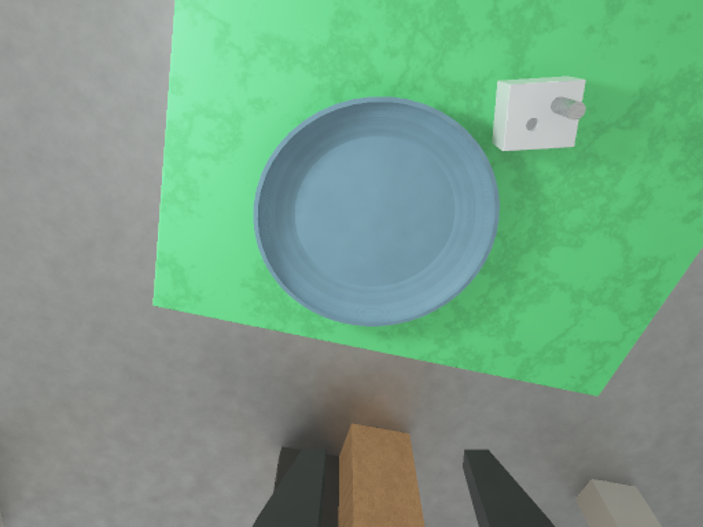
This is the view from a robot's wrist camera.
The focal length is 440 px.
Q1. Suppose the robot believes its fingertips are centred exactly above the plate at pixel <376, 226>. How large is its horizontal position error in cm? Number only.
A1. 6

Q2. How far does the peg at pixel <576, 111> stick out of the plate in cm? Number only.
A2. 3

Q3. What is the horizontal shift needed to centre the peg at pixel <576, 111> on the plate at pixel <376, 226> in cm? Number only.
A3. 19

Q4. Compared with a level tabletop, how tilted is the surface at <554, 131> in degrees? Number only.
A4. 0

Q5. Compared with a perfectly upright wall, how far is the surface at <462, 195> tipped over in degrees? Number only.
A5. 68

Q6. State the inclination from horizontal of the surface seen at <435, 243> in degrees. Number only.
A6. 0

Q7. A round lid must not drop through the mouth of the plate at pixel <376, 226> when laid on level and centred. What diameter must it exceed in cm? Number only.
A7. 23

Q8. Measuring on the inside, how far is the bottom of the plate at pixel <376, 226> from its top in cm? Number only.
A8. 2

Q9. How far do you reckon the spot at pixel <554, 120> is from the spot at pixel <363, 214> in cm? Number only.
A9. 19

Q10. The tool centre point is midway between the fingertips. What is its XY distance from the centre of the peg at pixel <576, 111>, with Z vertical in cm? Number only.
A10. 18

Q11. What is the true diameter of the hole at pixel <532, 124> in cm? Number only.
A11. 1

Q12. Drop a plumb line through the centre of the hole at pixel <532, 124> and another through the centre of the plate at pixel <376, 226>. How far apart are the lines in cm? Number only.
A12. 16

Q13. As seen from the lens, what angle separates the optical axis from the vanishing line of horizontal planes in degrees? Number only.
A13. 62

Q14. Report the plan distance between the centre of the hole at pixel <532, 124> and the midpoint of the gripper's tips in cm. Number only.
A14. 15

